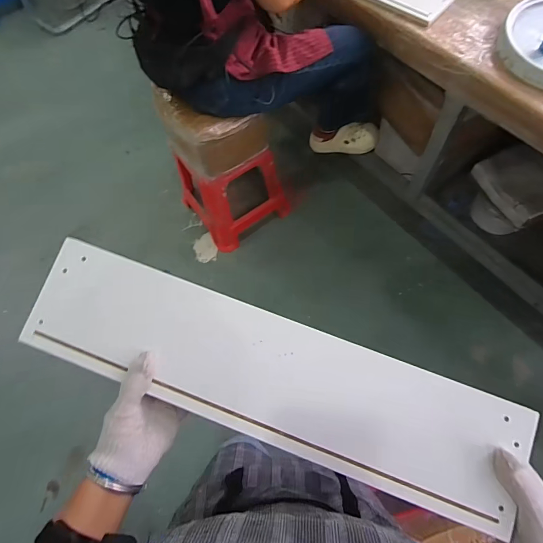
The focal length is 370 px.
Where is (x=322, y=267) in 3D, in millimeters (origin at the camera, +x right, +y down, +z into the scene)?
(230, -20, 1655)

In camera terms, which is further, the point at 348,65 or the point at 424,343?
the point at 424,343

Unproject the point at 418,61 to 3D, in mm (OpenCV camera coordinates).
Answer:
(391, -558, 952)

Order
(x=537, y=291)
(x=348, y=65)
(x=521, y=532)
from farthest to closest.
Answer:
(x=537, y=291)
(x=348, y=65)
(x=521, y=532)

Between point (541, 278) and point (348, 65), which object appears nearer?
point (348, 65)

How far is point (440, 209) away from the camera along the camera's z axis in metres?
1.330

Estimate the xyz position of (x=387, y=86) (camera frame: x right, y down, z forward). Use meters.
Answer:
(0.407, -0.650, 1.262)

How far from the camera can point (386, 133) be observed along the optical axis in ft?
4.991

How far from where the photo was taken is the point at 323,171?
162.8 centimetres

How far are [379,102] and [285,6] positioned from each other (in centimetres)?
60.7

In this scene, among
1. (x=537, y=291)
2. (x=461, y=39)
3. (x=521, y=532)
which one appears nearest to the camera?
(x=521, y=532)

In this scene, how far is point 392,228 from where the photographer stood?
1570mm

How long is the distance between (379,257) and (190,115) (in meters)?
0.964

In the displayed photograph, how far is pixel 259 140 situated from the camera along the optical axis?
1233mm

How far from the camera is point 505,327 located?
4.517 feet

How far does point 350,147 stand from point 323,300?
0.660 meters

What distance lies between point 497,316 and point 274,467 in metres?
1.117

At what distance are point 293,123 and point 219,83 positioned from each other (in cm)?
67.9

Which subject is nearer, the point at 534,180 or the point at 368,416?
the point at 368,416

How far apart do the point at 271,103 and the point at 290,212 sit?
76.2cm

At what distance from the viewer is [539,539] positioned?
1.206 feet

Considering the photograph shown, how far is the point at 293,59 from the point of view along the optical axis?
977 mm

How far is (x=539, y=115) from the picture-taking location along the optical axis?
815 millimetres
